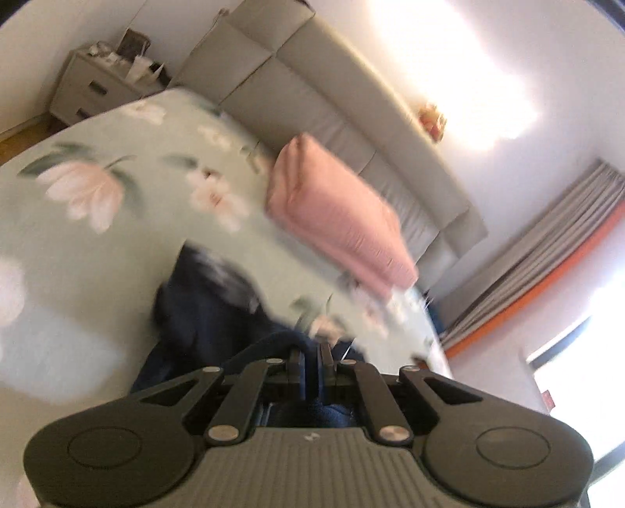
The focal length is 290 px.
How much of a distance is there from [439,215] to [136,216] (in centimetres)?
158.6

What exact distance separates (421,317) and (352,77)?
126.7 centimetres

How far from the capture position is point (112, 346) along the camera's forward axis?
276 millimetres

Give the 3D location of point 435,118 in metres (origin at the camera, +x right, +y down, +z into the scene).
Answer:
(0.670, -0.851, 1.313)

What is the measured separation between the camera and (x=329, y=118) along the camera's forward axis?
1.18 m

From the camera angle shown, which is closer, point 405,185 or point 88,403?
point 88,403

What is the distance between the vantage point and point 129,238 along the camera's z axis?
0.39 meters

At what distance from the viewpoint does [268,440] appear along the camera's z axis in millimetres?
58

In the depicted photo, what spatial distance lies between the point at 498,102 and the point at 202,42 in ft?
5.33

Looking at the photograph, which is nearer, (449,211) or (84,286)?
(84,286)

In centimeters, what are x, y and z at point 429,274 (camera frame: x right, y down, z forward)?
(77.5, -0.8, 181.5)

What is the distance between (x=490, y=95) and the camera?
123.7 cm

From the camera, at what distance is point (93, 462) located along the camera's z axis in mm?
40

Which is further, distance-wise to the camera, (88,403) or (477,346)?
(477,346)

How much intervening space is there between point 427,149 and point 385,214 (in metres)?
0.50

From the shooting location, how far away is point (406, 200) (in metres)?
1.49

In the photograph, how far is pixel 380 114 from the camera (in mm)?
1200

